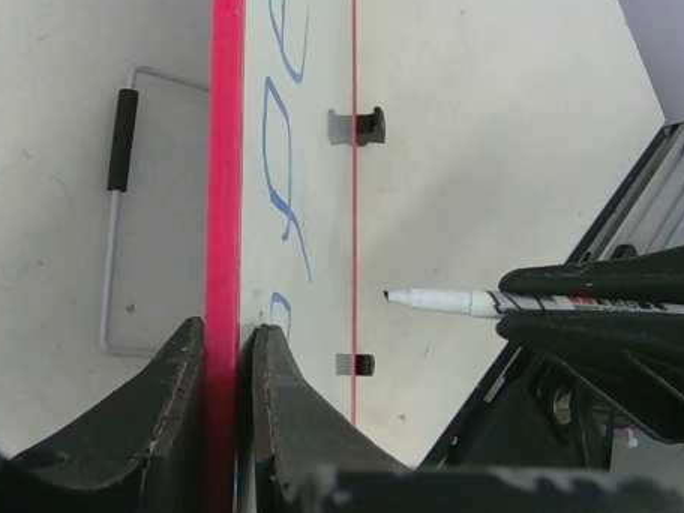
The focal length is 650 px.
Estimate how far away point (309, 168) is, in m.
0.217
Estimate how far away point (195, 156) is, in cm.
36.6
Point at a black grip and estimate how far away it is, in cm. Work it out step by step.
Position in the image: (126, 105)
Endpoints: (116, 189), (129, 89)
Size in pixels = sqrt((129 - 116)^2 + (189 - 89)^2) = 101 px
Actual size: about 5.3 cm
Distance = focal length * actual size / size in pixels = 650 * 5.3 / 101 = 34.1 cm
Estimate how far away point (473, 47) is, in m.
0.501
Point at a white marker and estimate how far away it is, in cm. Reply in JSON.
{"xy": [479, 302], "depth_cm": 23.0}
